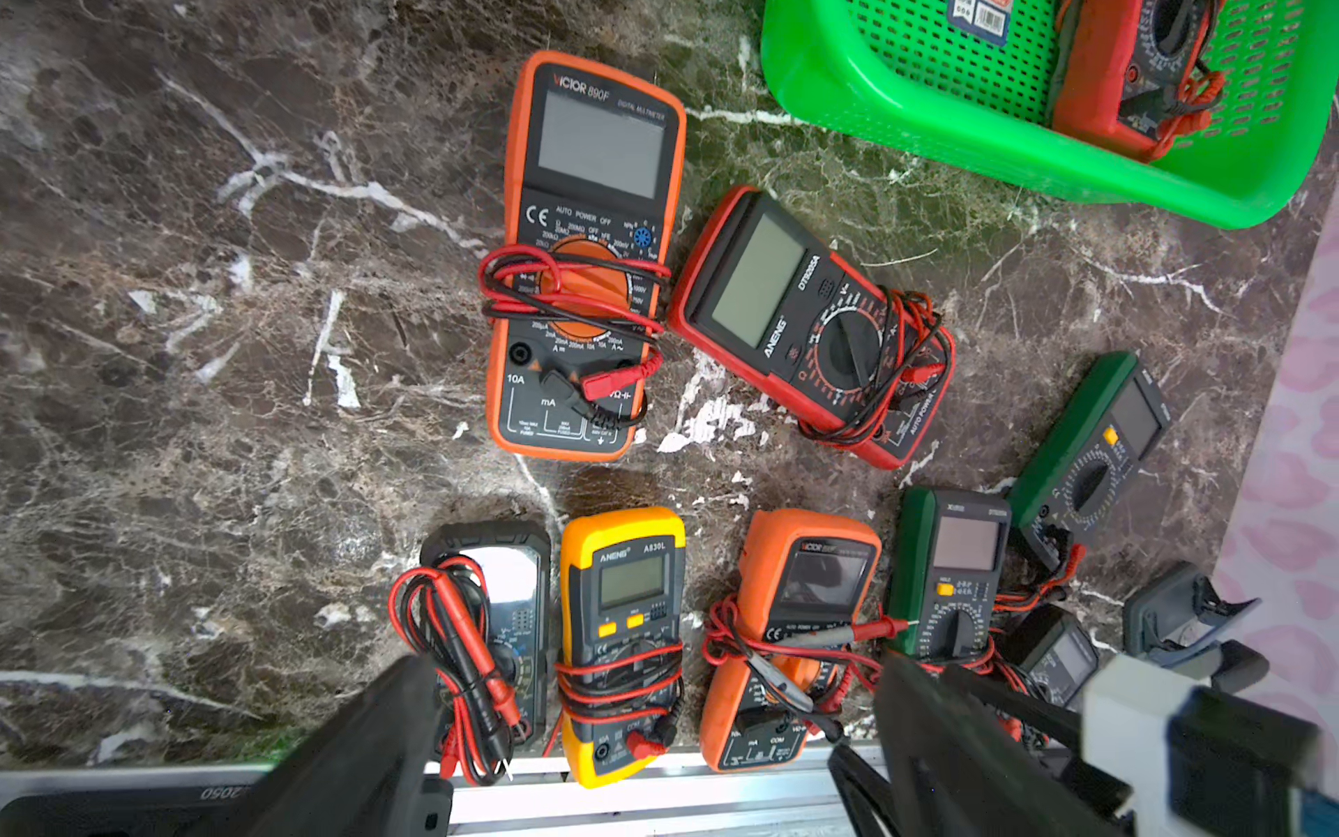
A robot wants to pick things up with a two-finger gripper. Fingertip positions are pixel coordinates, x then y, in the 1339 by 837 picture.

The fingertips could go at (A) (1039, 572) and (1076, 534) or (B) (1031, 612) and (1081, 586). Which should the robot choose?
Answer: A

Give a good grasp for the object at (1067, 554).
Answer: [[1038, 568], [1078, 532]]

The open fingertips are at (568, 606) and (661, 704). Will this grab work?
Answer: No

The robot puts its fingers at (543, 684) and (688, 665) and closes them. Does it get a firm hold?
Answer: Yes

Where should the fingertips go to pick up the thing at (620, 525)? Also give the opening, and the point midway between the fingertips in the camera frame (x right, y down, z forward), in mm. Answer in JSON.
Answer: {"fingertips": [[539, 665], [689, 629]], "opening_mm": 89, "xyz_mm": [-22, 125, 273]}

